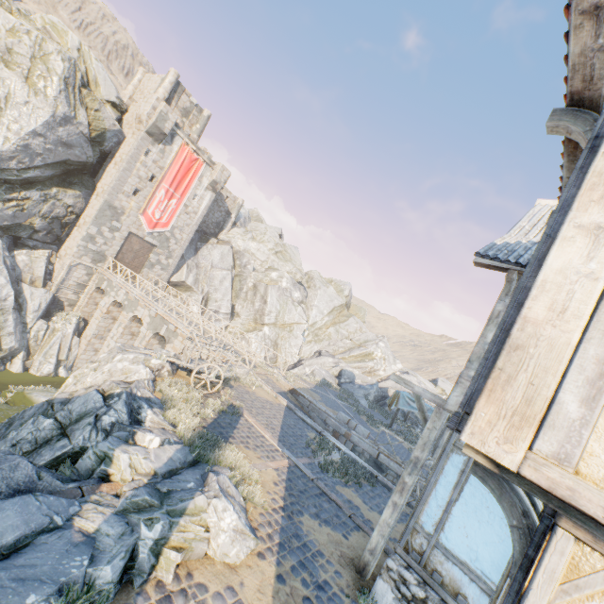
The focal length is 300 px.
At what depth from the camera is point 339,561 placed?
6508 millimetres

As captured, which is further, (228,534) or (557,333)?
(228,534)

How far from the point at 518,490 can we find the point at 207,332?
22472 mm

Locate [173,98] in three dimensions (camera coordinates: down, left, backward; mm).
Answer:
(-20561, 13023, -30531)

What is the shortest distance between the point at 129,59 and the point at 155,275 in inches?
3165

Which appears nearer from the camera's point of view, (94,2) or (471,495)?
(471,495)

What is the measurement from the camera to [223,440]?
8.54 meters

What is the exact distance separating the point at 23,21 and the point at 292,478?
31.9 metres

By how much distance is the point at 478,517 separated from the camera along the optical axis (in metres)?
5.50

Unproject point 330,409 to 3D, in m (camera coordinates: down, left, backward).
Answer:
(7.03, -1.89, -19.83)

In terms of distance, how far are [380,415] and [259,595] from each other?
24.4m

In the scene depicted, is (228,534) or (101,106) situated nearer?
(228,534)

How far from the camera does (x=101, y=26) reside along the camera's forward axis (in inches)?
2844

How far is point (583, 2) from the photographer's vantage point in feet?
6.61

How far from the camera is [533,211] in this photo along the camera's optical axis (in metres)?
7.75

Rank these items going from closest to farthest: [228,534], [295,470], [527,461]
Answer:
[527,461]
[228,534]
[295,470]

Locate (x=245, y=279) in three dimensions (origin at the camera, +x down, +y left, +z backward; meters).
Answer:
(-2.93, 7.41, -39.84)

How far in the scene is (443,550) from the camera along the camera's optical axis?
559cm

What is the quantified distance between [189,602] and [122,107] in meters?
33.7

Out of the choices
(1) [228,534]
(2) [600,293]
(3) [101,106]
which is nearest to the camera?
(2) [600,293]

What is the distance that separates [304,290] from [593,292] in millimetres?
40425

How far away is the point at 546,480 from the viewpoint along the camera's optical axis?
1.46m

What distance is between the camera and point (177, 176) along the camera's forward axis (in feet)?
93.4
